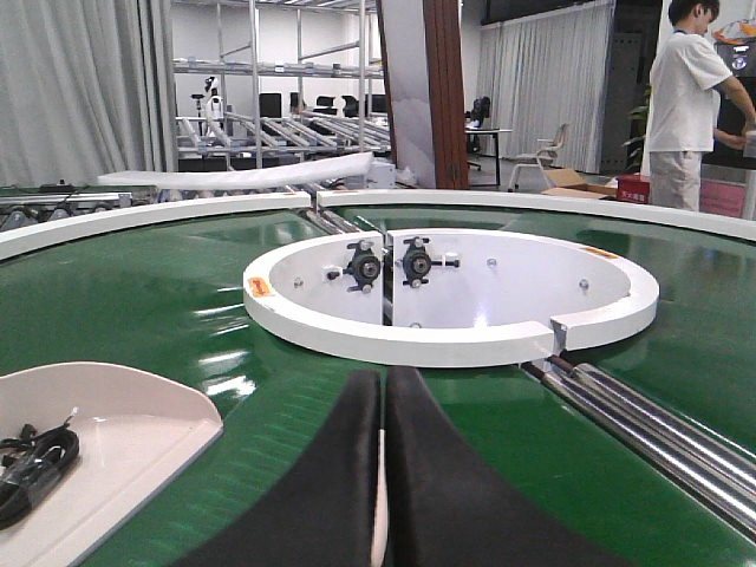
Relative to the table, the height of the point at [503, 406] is 0.0cm.
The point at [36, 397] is 3.7cm above the table.
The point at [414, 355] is 2.1cm above the table.
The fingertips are 24.3cm off the table.
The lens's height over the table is 30.5cm.
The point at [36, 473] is 1.8cm above the table.
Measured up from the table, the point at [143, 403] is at 1.9cm.
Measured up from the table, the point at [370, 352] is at 1.8cm.
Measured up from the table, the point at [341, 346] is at 1.9cm.
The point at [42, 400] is 3.3cm above the table.
